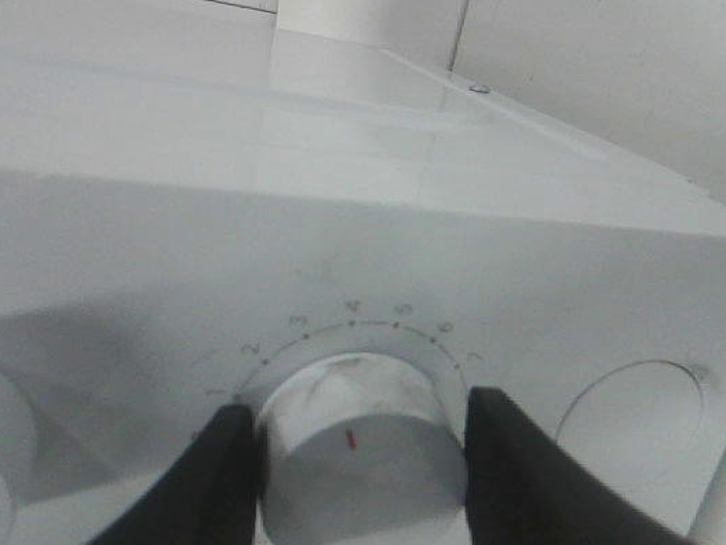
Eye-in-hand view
What is the depth value of the round white plastic knob seen at <367, 478>? (Unit: m) Reply in plain English. Approximately 0.112 m.
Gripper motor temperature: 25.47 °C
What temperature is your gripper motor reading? 25.47 °C
Which has the larger depth value, the spot at pixel <30, 516> or the spot at pixel <688, 2>? Reply in plain English. The spot at pixel <688, 2> is the farther one.
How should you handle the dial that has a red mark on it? Grip it firmly by its sides and rotate it gently without pulling it off the panel.
Straight-line distance, the spot at pixel <663, 489> to the round white plastic knob seen at <367, 478>? (Unit: m) Reply in plain English. Approximately 0.078 m.
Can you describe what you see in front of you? I see a white appliance-like panel with a round white control that has a small red mark, and dark gripper fingers on either side of it. Faint numbers and dots are printed in an arc above the control. A round shape sits on the right, another rounded white part is at the left edge, and a pale surface is behind the panel.
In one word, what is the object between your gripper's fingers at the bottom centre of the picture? Knob
